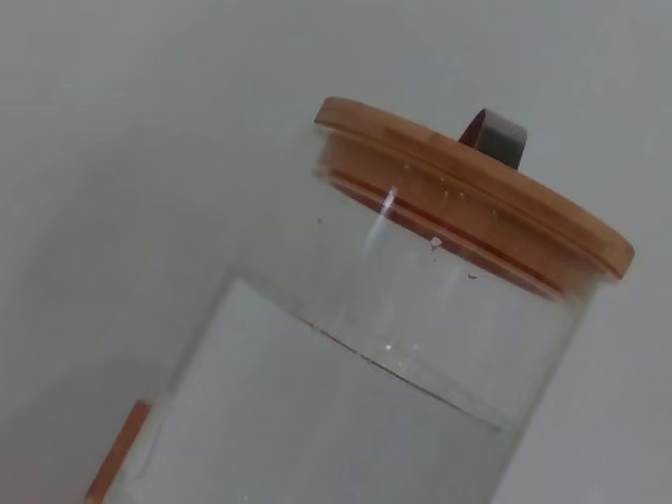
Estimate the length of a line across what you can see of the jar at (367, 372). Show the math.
Physical size ~ 13.4 cm
Endpoints: (224, 287), (509, 457)
Size in pixels = sqrt((509 - 224)**2 + (457 - 287)**2) = 332 px
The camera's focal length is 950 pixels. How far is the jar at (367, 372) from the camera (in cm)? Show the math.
Depth = focal length * physical size / size in pixels = 950 * 13.4 / 332 = 38.3 cm
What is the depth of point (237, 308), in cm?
38.8
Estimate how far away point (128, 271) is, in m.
0.51
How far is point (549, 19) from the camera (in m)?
0.60
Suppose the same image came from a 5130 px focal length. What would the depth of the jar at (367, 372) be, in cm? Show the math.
Depth = focal length * physical size / size in pixels = 5130 * 13.4 / 332 = 207.1 cm
